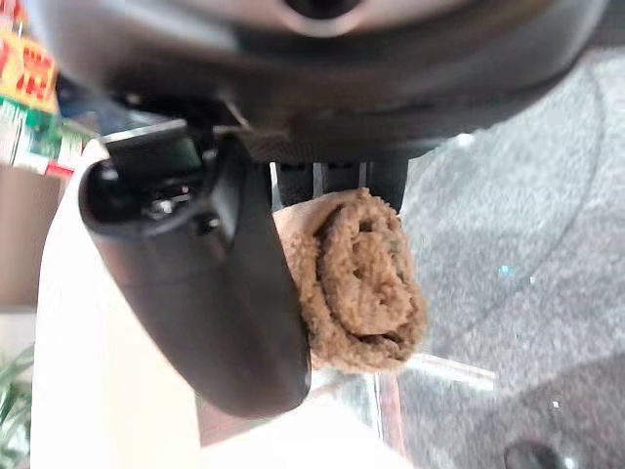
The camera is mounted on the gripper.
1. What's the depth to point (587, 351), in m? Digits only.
0.37
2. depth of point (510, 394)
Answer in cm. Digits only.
41
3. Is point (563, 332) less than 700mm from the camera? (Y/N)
Y.
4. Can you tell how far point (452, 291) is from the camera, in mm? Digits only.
471
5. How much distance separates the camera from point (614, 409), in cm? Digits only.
35
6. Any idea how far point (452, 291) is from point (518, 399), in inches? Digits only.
6
